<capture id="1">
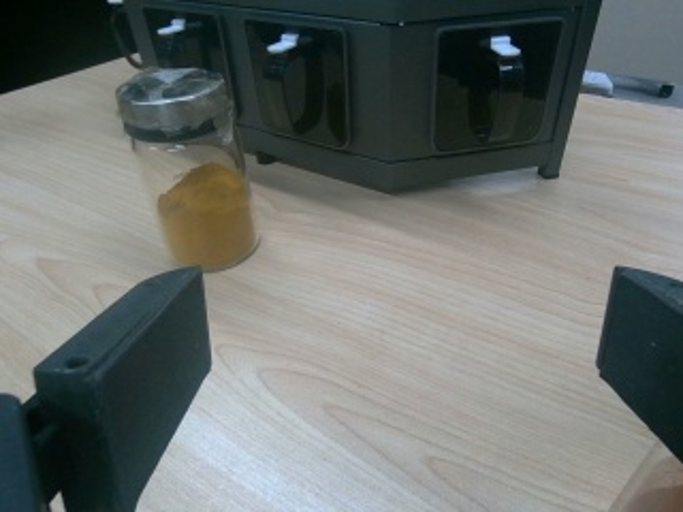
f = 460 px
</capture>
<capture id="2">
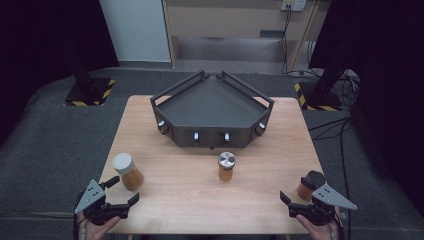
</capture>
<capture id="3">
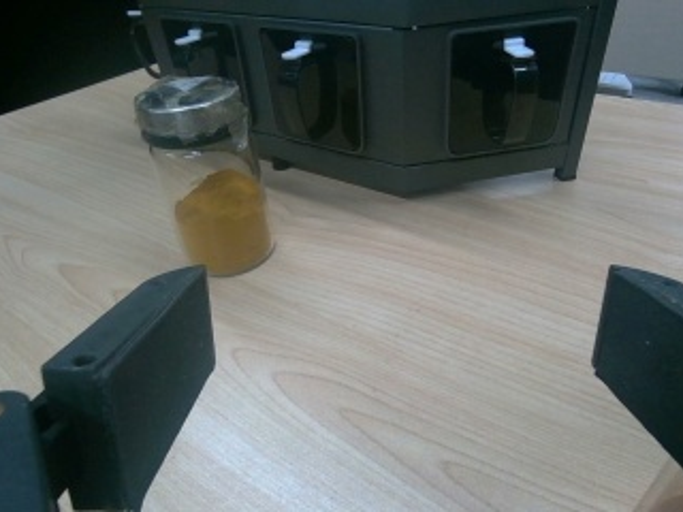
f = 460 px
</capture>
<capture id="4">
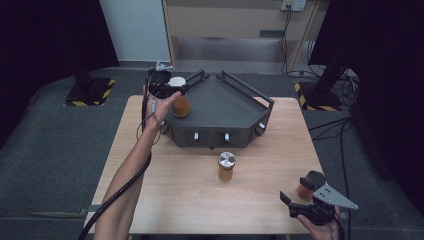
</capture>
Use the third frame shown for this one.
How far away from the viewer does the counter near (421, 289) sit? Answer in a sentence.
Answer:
The camera is separated from the counter near (421, 289) by 10.7 inches.
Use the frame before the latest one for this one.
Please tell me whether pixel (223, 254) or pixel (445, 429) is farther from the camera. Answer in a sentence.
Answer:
Checking pixel (223, 254) against pixel (445, 429), the farther from the camera turns out to be pixel (223, 254).
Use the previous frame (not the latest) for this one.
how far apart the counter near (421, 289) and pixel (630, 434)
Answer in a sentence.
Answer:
The estimated distance from pixel (630, 434) to the counter near (421, 289) is 4.9 inches.
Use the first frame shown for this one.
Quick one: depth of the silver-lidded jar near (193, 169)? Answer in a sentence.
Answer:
Relative to the camera, the silver-lidded jar near (193, 169) sits at a depth of 9.9 inches.
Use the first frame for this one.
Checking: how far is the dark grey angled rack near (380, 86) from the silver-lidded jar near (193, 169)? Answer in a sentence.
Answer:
The real-world distance between the dark grey angled rack near (380, 86) and the silver-lidded jar near (193, 169) is approximately 5.1 inches.
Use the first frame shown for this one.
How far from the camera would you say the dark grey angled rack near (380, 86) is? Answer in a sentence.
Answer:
Along the camera's viewing axis, the dark grey angled rack near (380, 86) is 11.6 inches out.
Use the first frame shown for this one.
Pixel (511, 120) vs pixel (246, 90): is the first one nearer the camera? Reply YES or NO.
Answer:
YES.
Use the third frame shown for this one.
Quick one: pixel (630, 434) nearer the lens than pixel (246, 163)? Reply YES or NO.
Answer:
YES.
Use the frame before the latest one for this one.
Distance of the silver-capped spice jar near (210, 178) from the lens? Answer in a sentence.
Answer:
The distance between the lens and the silver-capped spice jar near (210, 178) is 10.1 inches.
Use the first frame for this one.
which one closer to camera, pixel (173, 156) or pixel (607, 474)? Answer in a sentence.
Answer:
Comparing how far pixel (173, 156) and pixel (607, 474) are from the camera, the nearer is pixel (607, 474).
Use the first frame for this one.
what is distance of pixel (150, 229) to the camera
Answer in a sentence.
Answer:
As far as I can tell, pixel (150, 229) is 13.1 inches from the camera.
